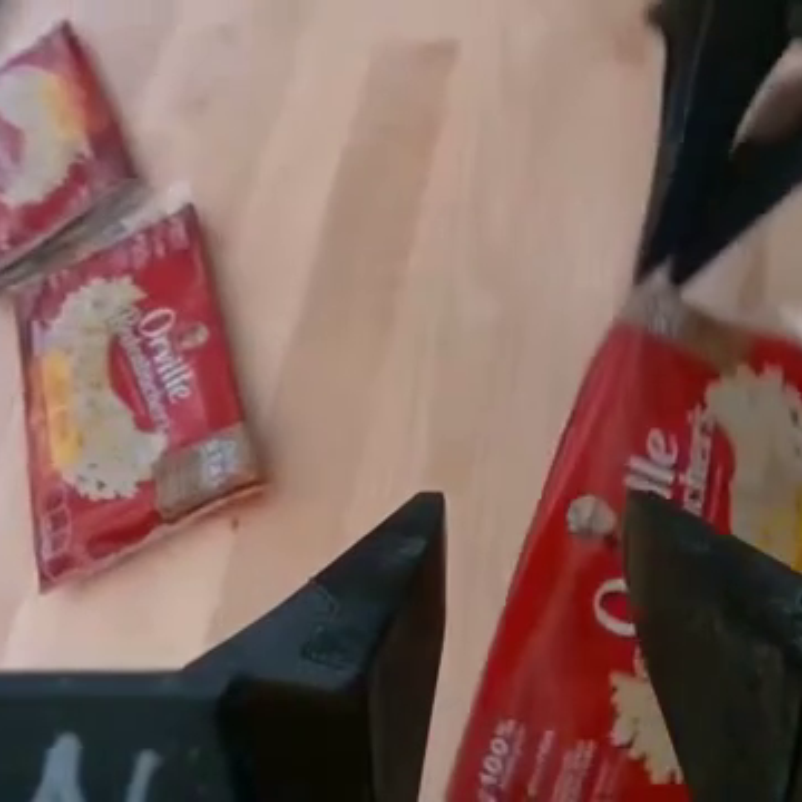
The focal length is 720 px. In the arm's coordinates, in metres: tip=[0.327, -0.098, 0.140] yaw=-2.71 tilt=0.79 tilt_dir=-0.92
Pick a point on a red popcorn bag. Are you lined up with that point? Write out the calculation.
Red popcorn bag: at (137, 424)
Going straight down, the gripper lands at: (583, 606)
Error right in the picture ≈ -0.187 m
Error up in the picture ≈ 0.089 m
Picture right, in the arm's axes = (cos(yaw), sin(yaw)) = (cos(-2.71), sin(-2.71)) = (-0.908, -0.418)
Picture up, in the arm's axes = (-sin(yaw), cos(yaw)) = (0.418, -0.908)
Move = error right · picture right + error up · picture up = -0.187 · (-0.908, -0.418) + 0.089 · (0.418, -0.908) = (0.207, -0.003) m
New position = tip + move = (0.327, -0.098) + (0.207, -0.003) = (0.534, -0.101) m
Distance to move = √(0.207² + (-0.003)²) = 0.207 m
Lined up (within 0.02 m)? 0.207 ≥ 0.02, so no
